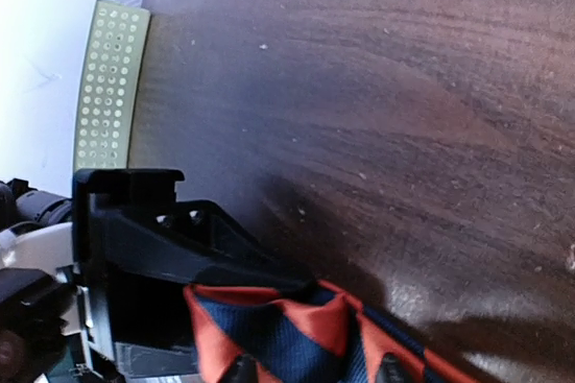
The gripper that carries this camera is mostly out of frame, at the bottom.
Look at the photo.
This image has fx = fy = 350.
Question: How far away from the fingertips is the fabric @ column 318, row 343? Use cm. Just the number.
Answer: 1.3

